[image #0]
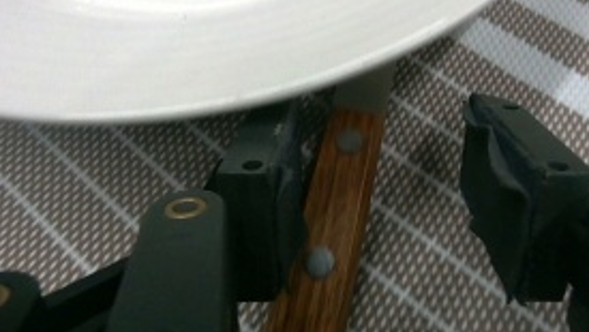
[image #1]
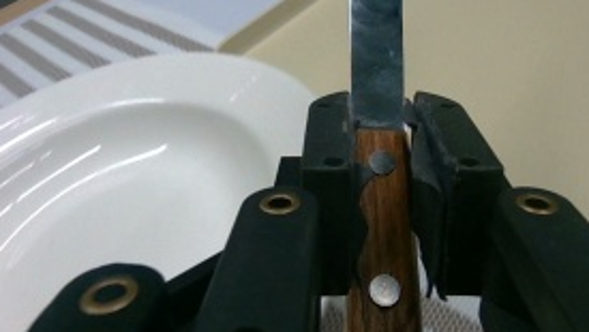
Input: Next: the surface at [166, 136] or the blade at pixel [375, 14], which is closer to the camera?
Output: The blade at pixel [375, 14].
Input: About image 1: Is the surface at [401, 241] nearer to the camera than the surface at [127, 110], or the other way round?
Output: The surface at [401, 241].
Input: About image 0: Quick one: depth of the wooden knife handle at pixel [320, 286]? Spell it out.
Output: Eighty-seven millimetres.
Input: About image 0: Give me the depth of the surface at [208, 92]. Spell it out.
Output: Eighty-three millimetres.
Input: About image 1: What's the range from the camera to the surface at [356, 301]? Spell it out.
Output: Eighty-six millimetres.
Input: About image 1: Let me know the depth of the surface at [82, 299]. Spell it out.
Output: Sixty-five millimetres.
